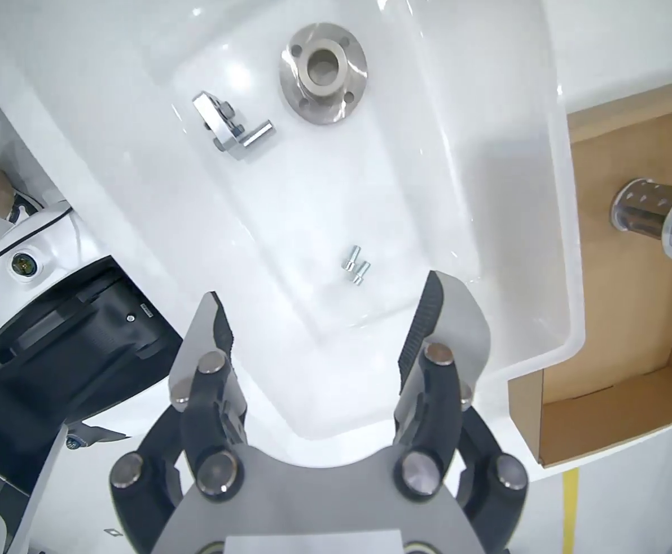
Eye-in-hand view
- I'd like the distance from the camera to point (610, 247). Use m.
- Roughly 0.242 m from the viewpoint.
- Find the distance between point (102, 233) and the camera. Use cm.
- About 22.9 cm.
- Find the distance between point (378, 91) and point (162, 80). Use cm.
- That's roughly 15.6 cm.
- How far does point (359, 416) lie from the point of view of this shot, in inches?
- That's 8.2 in.
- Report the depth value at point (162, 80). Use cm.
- 18.1 cm from the camera.
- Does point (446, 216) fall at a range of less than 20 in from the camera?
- Yes
